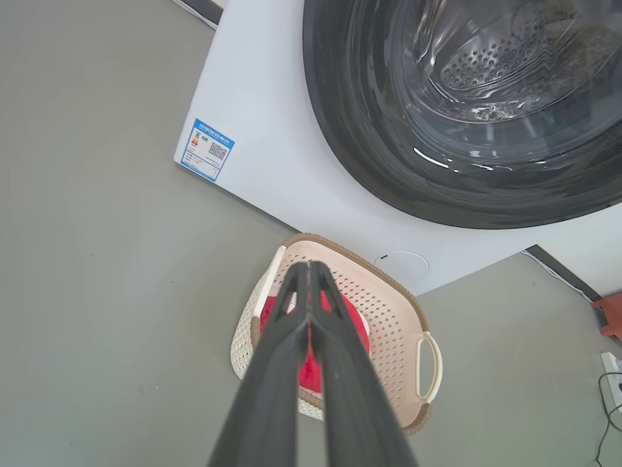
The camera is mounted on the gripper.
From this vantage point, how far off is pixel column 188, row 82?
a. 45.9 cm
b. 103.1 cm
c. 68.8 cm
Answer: c. 68.8 cm
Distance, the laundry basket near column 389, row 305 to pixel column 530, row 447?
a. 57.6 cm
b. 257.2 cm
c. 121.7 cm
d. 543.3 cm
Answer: a. 57.6 cm
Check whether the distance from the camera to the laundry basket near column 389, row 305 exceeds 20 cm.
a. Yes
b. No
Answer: a. Yes
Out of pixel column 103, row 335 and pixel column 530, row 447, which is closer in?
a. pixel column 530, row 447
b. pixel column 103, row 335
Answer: b. pixel column 103, row 335
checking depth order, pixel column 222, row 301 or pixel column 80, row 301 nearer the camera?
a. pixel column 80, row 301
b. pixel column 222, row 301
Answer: a. pixel column 80, row 301
